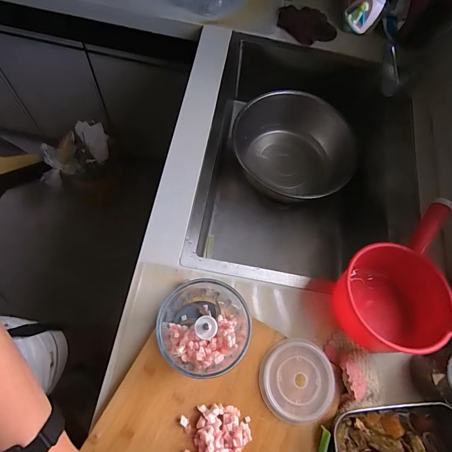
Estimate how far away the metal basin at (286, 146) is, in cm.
84.8
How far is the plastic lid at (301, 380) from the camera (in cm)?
48.2
